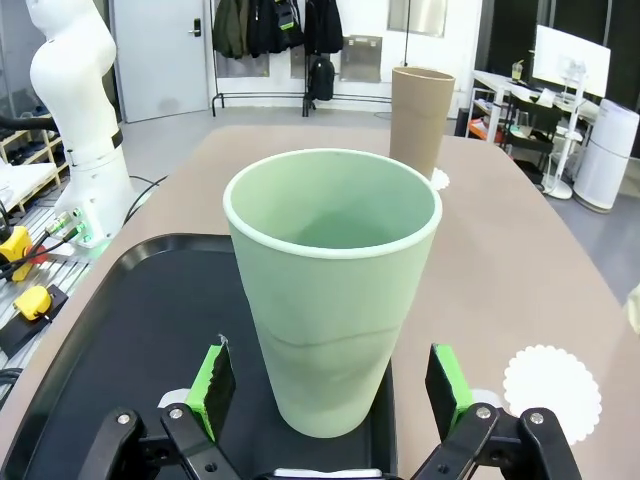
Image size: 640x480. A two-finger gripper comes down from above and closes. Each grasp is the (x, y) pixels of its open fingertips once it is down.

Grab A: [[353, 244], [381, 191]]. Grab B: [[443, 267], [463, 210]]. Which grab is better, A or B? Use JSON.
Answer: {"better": "A", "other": "finger_hits_object"}

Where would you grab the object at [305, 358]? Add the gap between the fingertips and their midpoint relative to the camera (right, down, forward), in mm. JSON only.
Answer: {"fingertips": [[228, 301], [442, 272]], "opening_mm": 90, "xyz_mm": [7, 15, 143]}

